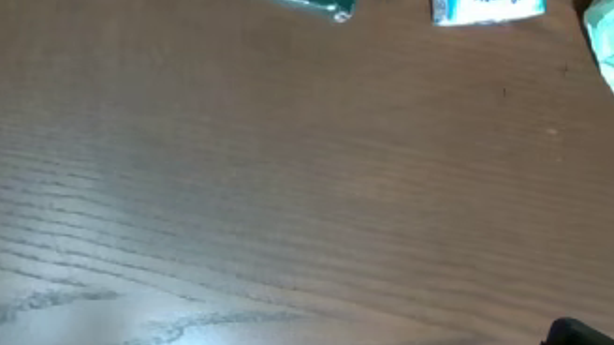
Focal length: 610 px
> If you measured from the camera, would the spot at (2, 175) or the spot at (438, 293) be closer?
The spot at (2, 175).
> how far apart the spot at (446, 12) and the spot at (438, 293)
0.162 m.
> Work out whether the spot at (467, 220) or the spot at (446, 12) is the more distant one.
The spot at (467, 220).
